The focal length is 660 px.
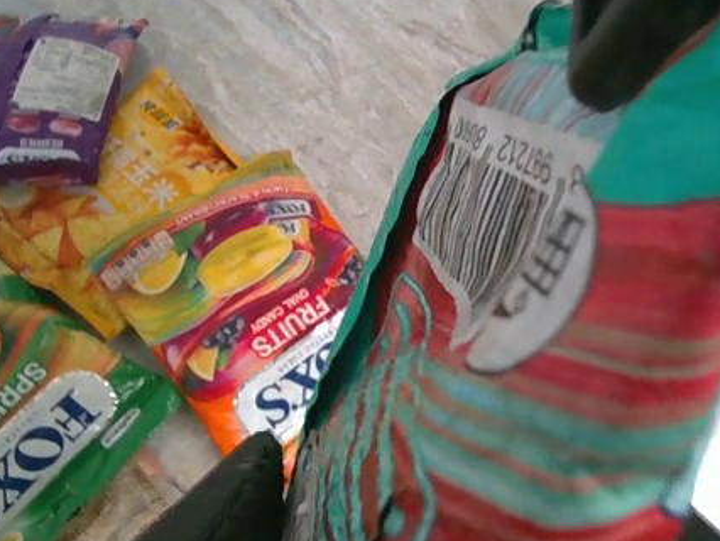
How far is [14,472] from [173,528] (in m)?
0.302

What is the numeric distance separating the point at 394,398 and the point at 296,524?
0.082 ft

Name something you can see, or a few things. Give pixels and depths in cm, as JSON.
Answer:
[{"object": "teal-and-red striped packet", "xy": [560, 387], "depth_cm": 5.4}, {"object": "yellow-orange pack", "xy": [137, 168], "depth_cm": 40.3}, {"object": "purple pack", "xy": [2, 92], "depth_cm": 40.6}]

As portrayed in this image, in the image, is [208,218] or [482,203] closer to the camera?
[482,203]

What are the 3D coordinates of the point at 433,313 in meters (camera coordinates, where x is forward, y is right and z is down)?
(0.081, 0.009, 0.005)

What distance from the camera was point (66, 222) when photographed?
38.7 cm

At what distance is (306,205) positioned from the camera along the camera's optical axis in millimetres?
391

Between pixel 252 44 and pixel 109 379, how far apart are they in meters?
0.264

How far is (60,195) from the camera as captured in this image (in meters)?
0.397

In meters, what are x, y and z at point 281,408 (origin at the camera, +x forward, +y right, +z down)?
(0.350, -0.040, 0.071)

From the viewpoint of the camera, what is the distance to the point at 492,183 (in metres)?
0.074

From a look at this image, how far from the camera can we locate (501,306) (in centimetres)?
6.5

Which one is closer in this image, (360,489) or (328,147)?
(360,489)

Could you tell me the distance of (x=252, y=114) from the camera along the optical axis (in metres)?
0.461

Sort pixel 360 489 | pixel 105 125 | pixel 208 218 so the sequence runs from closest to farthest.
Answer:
pixel 360 489 < pixel 208 218 < pixel 105 125

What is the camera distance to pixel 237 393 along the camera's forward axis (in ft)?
1.149

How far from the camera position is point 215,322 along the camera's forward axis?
1.186 ft

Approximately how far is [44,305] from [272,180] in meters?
0.139
